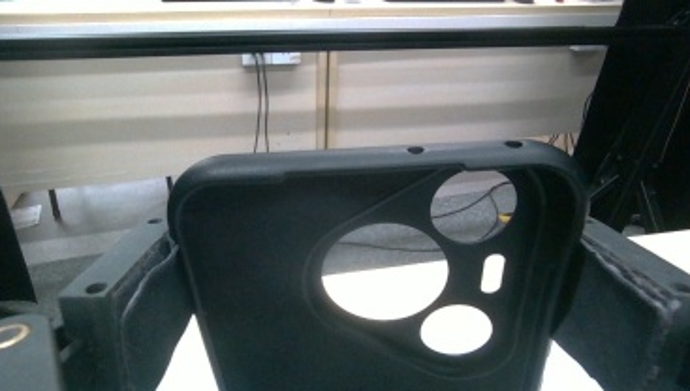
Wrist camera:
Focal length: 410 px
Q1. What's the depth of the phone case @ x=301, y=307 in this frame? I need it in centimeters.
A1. 8.5 centimeters

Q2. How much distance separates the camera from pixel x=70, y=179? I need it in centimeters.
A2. 119.7 centimeters

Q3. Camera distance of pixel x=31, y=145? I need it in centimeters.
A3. 111.3 centimeters

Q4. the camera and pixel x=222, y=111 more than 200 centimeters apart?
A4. no

